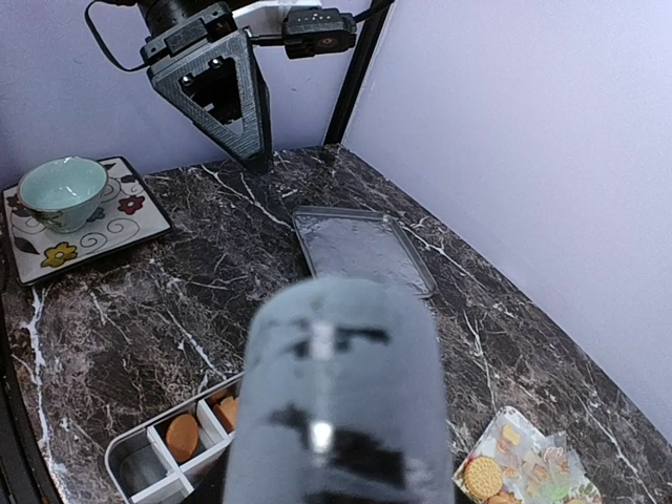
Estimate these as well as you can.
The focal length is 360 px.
For the gripper to line itself up with the flower-patterned tray @ [129, 217], does it need to move left or right?
A. right B. left
B. left
would the brown cookie @ [183, 429] travel farther from the camera or closer to it on its way to the flower-patterned tray @ [129, 217]?
A. closer B. farther
B. farther
As seen from the wrist camera, should the brown cookie @ [183, 429] be pushed left or right so that it lines up with the gripper?
A. left B. right
B. right
